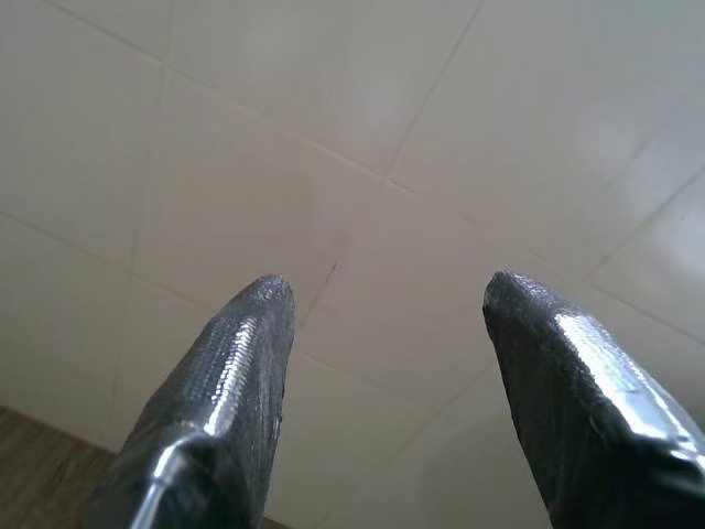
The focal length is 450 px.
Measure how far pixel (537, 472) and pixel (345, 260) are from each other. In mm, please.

334 millimeters

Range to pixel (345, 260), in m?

0.406 meters

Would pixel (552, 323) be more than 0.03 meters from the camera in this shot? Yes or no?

yes

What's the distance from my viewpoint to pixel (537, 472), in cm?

7.6 centimeters

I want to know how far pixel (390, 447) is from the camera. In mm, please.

562 millimeters

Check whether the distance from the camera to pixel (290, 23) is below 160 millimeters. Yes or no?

no

